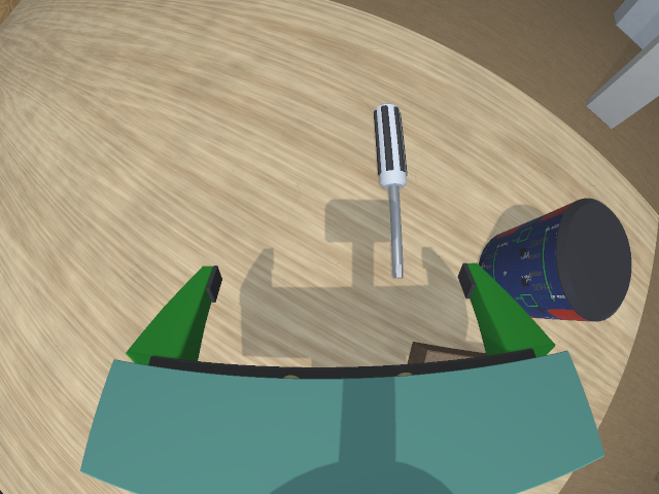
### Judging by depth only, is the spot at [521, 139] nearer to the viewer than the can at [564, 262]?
No.

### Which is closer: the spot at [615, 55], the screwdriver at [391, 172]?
screwdriver at [391, 172]

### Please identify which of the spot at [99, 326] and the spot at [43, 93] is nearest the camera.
spot at [99, 326]

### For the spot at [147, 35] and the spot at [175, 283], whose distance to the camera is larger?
spot at [147, 35]

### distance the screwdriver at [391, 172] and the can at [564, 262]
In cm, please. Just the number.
14.2

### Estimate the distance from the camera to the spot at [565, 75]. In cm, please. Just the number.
114.4

